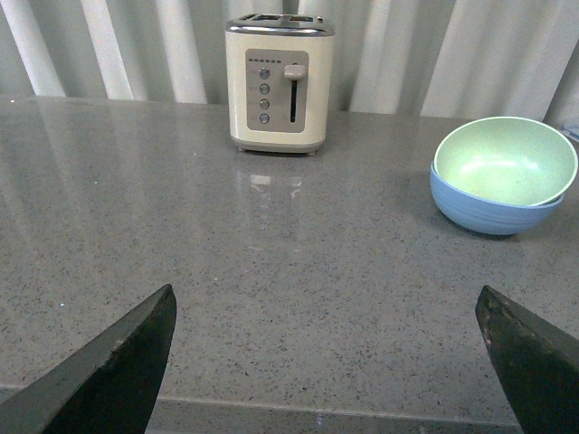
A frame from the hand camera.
1. What's the camera depth reading for the spot at x=97, y=137? No need to be exact. Spell it out.
six hundred eighteen millimetres
2. From where the camera is, is the spot at x=151, y=232 the more distant one compared to the spot at x=124, y=37?
nope
3. From where this photo was taken, how far away is the spot at x=185, y=150? No need to be exact. Spell it out.
five hundred seventy-nine millimetres
